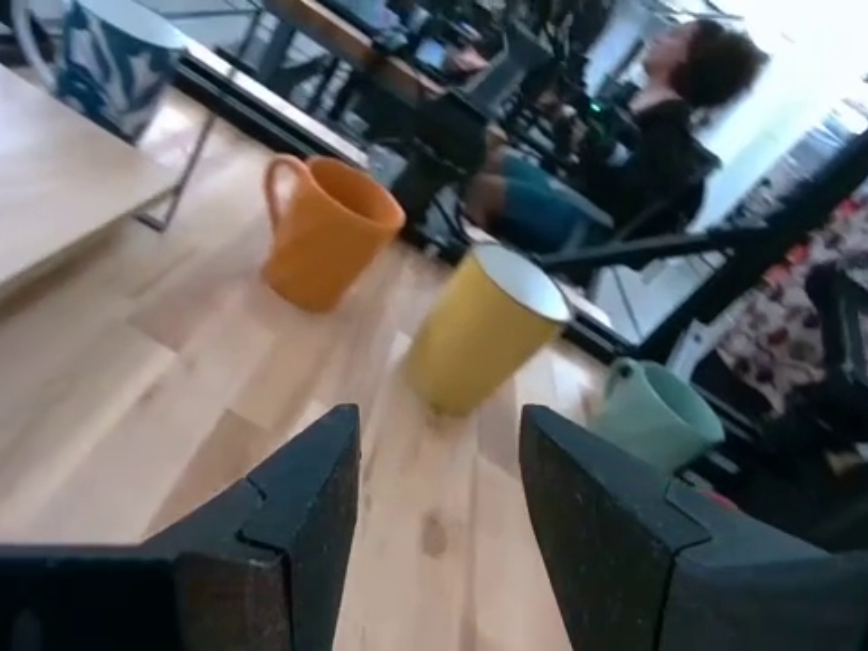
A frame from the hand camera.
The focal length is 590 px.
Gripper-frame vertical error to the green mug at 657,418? Down 178 mm.
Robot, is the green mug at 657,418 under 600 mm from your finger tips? Yes.
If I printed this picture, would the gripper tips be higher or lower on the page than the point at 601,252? Lower.
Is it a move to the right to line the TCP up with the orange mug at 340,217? No.
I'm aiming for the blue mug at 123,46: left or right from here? Left.
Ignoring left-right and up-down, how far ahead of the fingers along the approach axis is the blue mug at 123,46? ~367 mm.
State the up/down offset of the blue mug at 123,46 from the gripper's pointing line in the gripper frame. Up 106 mm.
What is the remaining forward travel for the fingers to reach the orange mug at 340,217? ~333 mm.
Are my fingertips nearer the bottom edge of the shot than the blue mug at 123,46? Yes.
